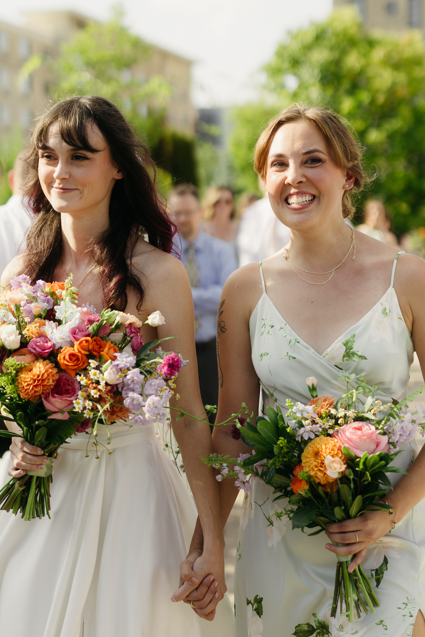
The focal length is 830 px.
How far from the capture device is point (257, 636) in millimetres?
2791

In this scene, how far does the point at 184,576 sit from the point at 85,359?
81 cm

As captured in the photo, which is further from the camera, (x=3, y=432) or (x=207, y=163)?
(x=207, y=163)

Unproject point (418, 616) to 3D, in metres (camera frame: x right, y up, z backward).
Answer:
(0.63, -0.92, -2.56)

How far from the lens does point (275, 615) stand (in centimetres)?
275

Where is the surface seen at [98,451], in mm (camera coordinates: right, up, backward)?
(-388, -453, -2821)

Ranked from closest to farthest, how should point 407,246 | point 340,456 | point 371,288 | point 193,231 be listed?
1. point 340,456
2. point 371,288
3. point 193,231
4. point 407,246

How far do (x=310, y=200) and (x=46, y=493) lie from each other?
1282mm

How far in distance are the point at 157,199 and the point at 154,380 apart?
2.93ft

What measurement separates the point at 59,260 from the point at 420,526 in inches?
61.2

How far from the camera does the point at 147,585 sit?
2667mm

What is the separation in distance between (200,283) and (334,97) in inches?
1206

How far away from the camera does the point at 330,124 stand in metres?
2.76

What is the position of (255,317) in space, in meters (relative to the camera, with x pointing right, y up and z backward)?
(0.15, 0.00, -2.90)

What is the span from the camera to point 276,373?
2.75 meters

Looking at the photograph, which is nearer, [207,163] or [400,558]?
[400,558]

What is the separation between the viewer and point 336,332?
2713 mm

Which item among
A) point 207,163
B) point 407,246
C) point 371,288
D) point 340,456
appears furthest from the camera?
point 207,163

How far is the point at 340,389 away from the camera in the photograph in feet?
8.66

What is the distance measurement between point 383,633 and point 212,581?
56cm

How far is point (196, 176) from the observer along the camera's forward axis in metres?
53.8

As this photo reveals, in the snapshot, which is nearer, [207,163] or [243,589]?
[243,589]

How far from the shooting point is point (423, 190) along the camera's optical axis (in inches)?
1467
